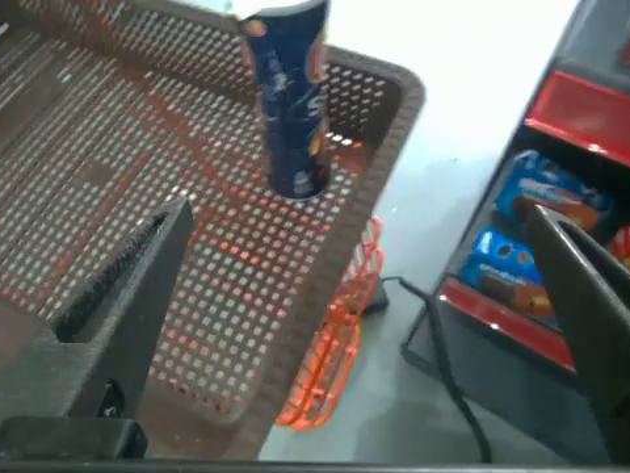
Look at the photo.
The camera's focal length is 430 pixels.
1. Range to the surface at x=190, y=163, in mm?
I'd estimate 438 millimetres.
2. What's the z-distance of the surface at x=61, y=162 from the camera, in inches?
Close to 17.5 inches.
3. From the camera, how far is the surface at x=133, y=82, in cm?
I'd estimate 48.5 centimetres.
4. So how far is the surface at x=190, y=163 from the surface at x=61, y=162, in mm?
It comes to 136 millimetres.
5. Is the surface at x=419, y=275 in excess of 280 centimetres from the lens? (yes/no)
no
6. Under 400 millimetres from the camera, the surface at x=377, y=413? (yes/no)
no
